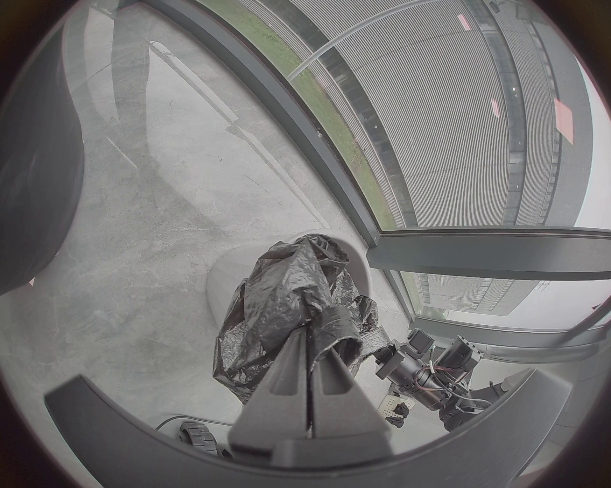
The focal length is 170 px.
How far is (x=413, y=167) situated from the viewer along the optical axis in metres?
0.419

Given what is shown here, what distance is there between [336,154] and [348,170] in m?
0.073

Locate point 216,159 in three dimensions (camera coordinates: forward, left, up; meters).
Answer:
(0.299, 0.189, 0.184)

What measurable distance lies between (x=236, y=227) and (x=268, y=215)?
0.087 m

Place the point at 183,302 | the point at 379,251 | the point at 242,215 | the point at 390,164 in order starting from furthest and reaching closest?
the point at 379,251
the point at 390,164
the point at 242,215
the point at 183,302

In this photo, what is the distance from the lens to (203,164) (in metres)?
0.282

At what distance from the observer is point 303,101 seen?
1.254ft

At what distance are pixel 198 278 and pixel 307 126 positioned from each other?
476 millimetres

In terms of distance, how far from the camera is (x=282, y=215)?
1.386 ft

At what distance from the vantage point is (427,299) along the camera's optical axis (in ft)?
3.833

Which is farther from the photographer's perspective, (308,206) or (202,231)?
(308,206)

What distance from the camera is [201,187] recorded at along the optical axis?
0.936ft

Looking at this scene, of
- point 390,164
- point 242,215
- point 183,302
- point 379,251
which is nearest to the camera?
point 183,302

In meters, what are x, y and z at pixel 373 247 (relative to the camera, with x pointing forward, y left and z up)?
(0.721, -0.310, -0.008)

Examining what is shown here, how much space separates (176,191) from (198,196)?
43 millimetres

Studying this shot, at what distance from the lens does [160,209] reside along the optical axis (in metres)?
0.235

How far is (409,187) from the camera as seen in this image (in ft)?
1.587

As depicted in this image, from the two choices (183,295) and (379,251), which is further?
(379,251)

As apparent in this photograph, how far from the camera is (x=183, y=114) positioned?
23.5cm

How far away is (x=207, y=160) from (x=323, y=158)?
0.320m

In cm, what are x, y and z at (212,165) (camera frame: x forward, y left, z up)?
(29.5, 19.5, 16.7)

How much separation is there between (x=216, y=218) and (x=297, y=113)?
1.174 ft

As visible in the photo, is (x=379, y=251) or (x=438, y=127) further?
(x=379, y=251)
